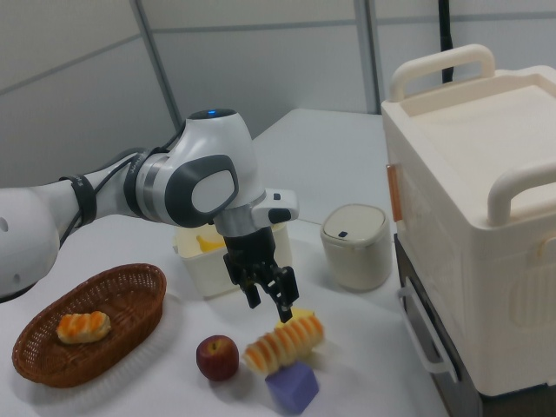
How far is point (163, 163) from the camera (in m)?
0.672
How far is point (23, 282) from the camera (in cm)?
51.8
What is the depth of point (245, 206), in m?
0.743
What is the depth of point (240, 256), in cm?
78.8
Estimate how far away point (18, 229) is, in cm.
50.2
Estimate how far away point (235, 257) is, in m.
0.794
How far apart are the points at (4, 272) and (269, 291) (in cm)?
40.8
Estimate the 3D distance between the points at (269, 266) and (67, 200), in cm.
30.6
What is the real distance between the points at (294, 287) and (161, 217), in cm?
24.1
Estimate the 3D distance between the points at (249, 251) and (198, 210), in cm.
14.4
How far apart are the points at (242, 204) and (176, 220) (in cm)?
11.3
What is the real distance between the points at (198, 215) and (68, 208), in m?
0.161
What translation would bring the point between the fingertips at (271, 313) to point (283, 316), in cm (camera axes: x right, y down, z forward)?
2.0, -0.2, -3.9
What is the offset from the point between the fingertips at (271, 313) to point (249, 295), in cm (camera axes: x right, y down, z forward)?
-3.7, -2.7, 0.9
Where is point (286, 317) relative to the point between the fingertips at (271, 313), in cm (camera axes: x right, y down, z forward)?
2.4, -0.2, -4.3
